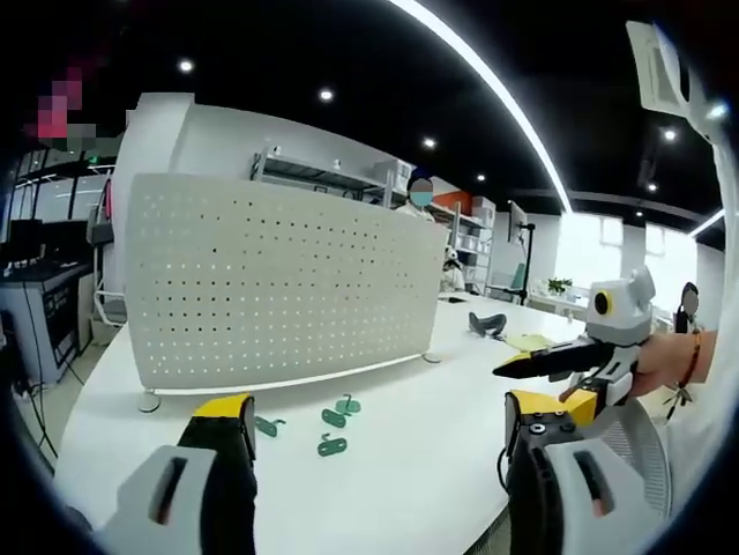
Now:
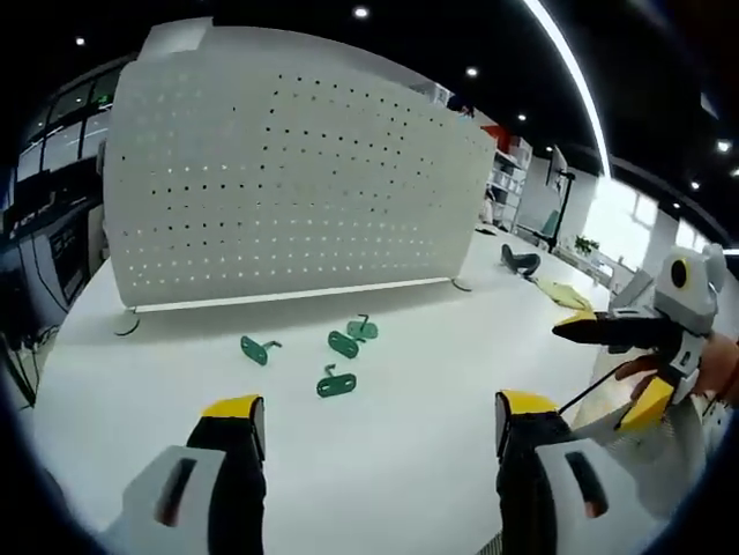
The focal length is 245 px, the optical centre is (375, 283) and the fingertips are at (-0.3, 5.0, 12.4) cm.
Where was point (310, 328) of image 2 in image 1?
[306, 408]
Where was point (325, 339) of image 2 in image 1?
[319, 415]
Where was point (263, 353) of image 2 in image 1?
[273, 427]
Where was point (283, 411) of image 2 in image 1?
[293, 468]
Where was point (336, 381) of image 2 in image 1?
[331, 444]
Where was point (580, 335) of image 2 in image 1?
[518, 373]
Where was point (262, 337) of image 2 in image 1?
[269, 416]
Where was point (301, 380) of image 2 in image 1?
[304, 446]
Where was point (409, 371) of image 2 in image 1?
[389, 434]
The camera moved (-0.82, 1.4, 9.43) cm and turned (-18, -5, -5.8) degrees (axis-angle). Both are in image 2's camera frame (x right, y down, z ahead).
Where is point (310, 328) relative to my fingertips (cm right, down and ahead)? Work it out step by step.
In image 1: (306, 408)
Lens distortion: too large to triangulate
Estimated depth ≈ 33.0 cm
Right of the camera ≈ -9.2 cm
Down from the camera ≈ 6.4 cm
From the fingertips = (right, down, depth) - fingertips = (-9.2, 6.4, 33.0) - (-0.3, 5.0, 12.4) = (-8.9, 1.4, 20.6) cm
Between the fingers? no
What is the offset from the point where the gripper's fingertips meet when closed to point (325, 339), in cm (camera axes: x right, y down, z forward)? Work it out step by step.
In image 1: (319, 415)
Lens distortion: too large to triangulate
Estimated depth ≈ 31.9 cm
Right of the camera ≈ -6.8 cm
Down from the camera ≈ 7.6 cm
From the fingertips = (right, down, depth) - fingertips = (-6.8, 7.6, 31.9) - (-0.3, 5.0, 12.4) = (-6.5, 2.6, 19.5) cm
Between the fingers? no
